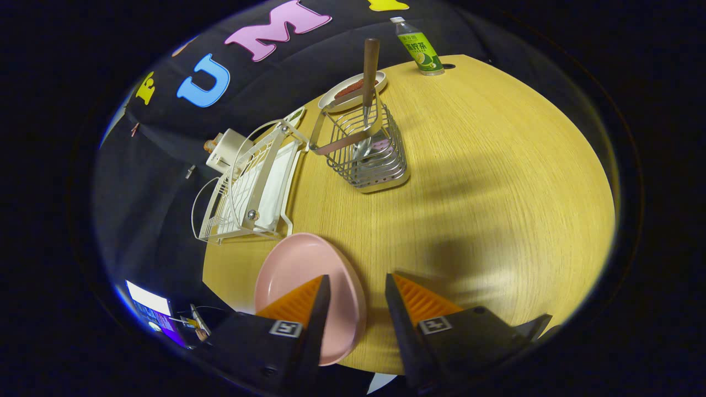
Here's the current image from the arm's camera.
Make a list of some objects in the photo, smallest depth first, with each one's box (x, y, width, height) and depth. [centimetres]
white dish rack: [191, 119, 118, 125]; 23.8 cm
pink plate: [255, 233, 111, 133]; 24.1 cm
white plate: [318, 71, 69, 41]; 35.6 cm

